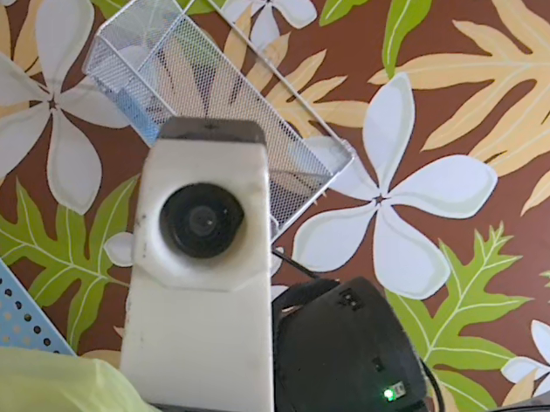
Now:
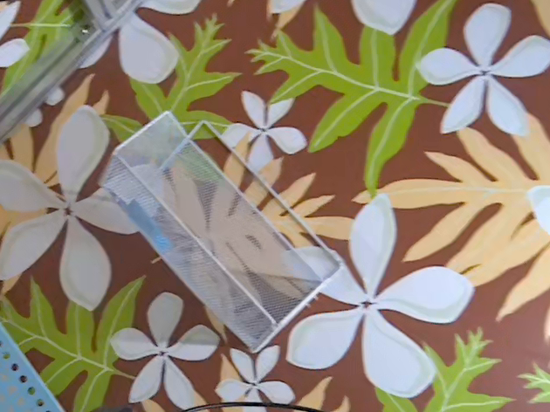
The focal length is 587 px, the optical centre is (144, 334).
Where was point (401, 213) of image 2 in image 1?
[421, 94]
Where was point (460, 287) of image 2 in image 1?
[483, 177]
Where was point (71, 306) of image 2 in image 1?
[60, 210]
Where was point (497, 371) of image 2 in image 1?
[517, 269]
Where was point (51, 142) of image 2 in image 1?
[30, 23]
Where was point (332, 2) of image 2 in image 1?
out of view
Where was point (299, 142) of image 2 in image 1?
[308, 14]
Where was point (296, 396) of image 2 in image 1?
hidden
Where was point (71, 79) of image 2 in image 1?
out of view
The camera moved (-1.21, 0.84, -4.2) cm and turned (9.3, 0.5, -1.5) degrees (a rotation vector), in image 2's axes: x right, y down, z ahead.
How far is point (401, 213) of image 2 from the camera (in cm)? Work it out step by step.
In image 1: (421, 94)
Lens distortion: small, but non-square pixels can throw off triangulation
Estimated depth ~ 73.1 cm
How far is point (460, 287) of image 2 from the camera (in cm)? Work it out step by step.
In image 1: (483, 177)
Lens distortion: small, but non-square pixels can throw off triangulation
Estimated depth ~ 71.5 cm
